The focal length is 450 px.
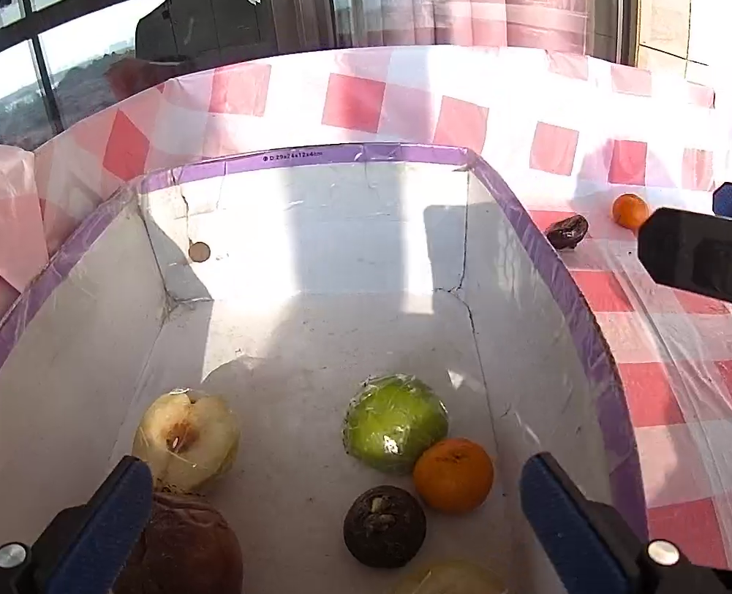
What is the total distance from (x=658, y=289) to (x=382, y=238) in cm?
25.3

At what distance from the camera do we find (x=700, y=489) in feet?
0.645

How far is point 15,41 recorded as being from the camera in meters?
1.368

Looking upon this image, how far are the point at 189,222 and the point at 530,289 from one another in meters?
0.241

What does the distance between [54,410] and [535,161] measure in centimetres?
48.8

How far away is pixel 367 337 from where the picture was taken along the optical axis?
0.314 m

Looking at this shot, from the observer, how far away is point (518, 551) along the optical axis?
0.186m

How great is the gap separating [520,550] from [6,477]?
0.833ft

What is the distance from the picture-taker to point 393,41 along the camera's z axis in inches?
25.19

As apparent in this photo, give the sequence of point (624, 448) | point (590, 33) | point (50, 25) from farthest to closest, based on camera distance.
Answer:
point (50, 25), point (590, 33), point (624, 448)

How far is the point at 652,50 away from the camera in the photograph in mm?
534

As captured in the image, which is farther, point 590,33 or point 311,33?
point 590,33

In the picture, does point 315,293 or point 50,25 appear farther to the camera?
point 50,25

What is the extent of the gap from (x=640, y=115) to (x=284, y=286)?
1.456ft

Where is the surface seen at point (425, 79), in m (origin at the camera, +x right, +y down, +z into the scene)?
(0.061, -0.216, 0.407)

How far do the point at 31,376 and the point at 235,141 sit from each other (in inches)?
12.12

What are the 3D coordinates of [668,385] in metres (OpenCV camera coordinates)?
(0.214, 0.057, 0.261)

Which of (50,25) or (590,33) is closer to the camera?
(590,33)

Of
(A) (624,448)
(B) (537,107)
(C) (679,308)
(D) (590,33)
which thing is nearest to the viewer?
(A) (624,448)

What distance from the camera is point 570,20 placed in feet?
2.032

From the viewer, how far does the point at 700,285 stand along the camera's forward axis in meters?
0.082

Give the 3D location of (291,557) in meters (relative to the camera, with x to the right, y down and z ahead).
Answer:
(-0.036, 0.128, 0.193)

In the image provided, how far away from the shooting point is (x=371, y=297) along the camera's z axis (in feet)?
1.136
